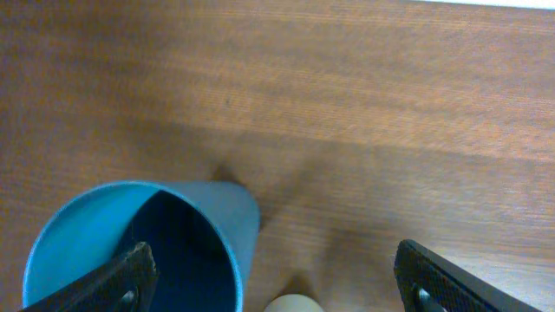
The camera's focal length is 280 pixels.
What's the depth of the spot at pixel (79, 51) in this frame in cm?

29.4

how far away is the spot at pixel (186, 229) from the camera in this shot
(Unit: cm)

26.6

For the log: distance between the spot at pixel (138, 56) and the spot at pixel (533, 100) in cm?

39.4

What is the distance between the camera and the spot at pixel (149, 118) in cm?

28.6

